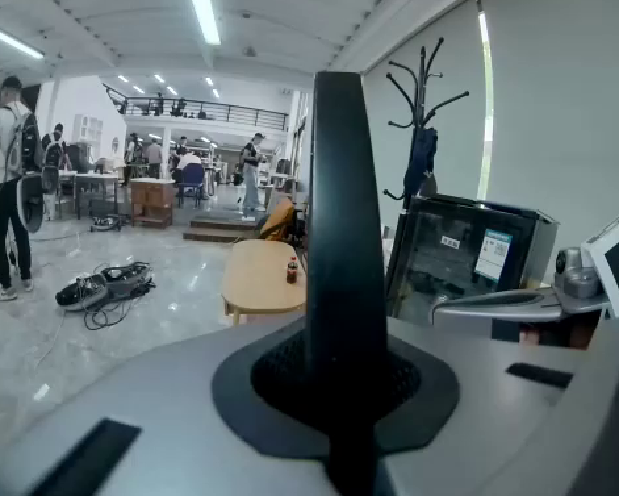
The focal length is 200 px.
Given the spot at pixel (476,321) and the spot at pixel (179,312), the farther one from the lens is the spot at pixel (179,312).
Along the camera's viewing axis, the spot at pixel (289,79) is 9 ft out.
Relative to the camera, the spot at pixel (193,112) sits at a depth of 13 ft.
